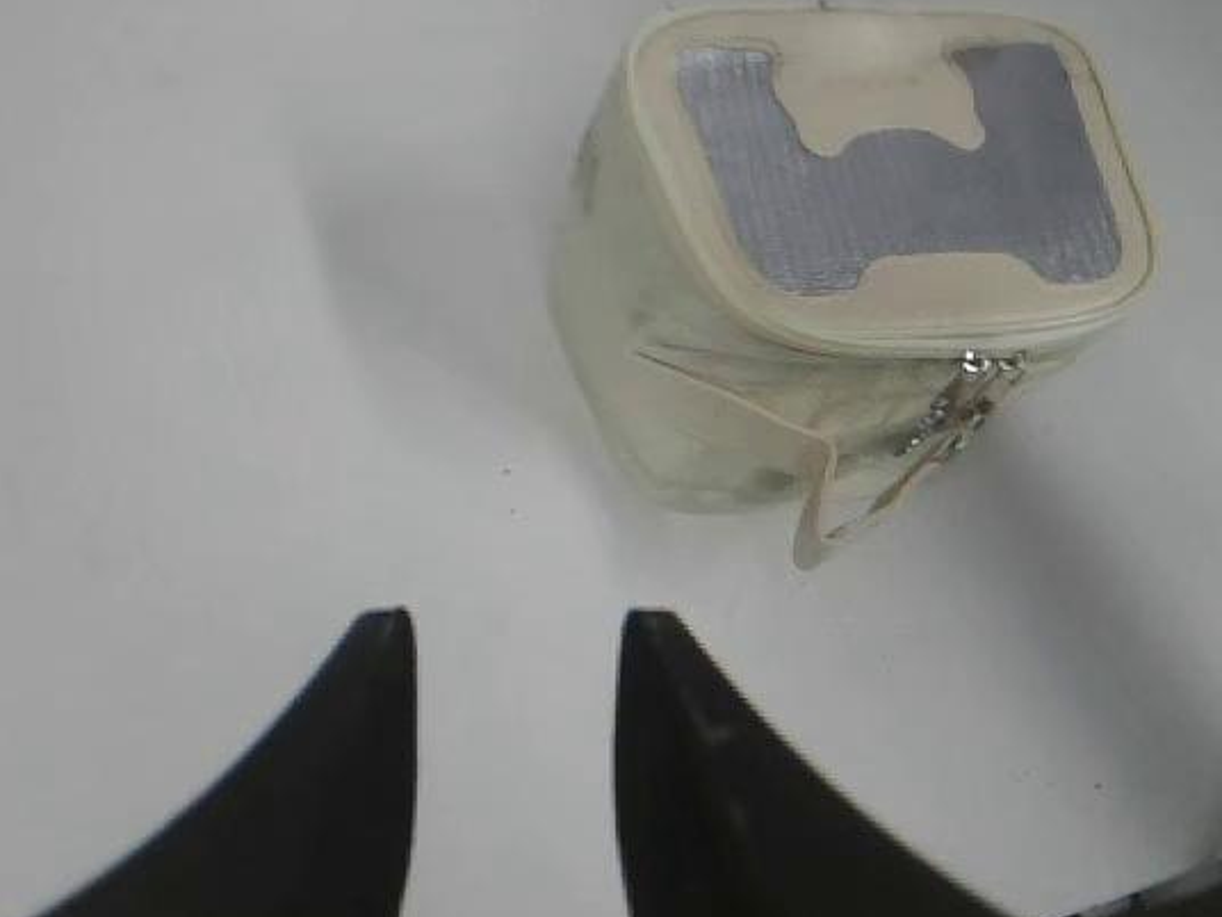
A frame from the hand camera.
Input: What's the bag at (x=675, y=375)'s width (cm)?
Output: About 23 centimeters.
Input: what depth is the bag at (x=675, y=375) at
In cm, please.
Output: About 40 centimeters.
